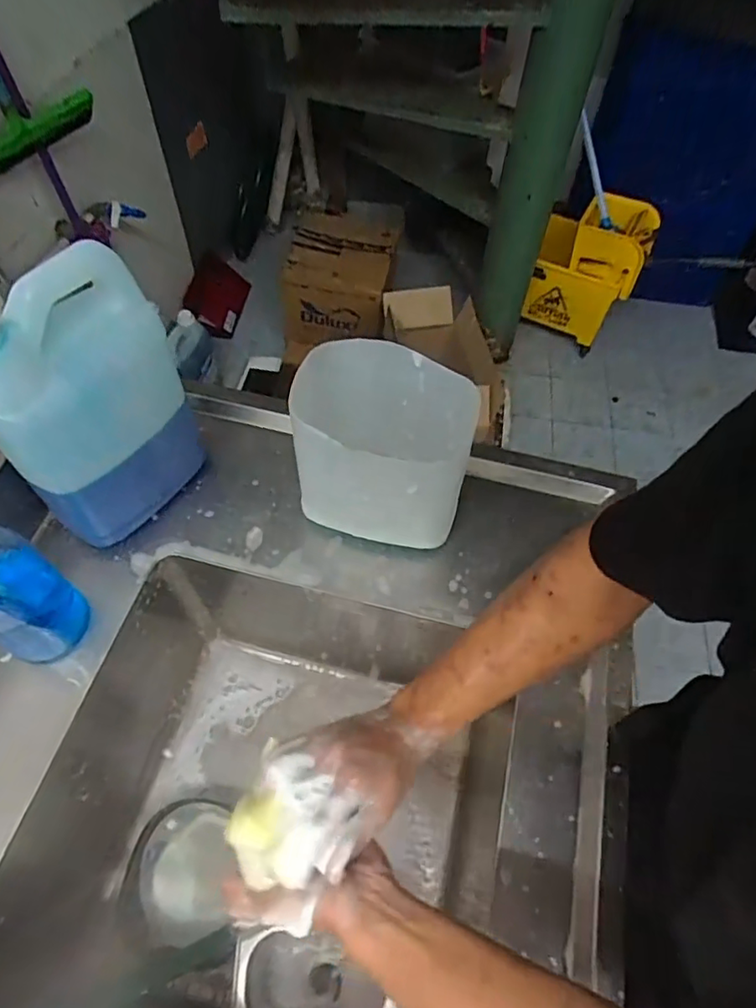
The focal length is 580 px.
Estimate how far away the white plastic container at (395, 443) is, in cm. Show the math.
Endpoints: (388, 340), (388, 545)
True span ≈ 23.5 cm
Span in pixels = 545 − 340 = 205 px
Depth = focal length × true span ÷ span in pixels = 580 × 23.5 ÷ 205 = 66.5 cm
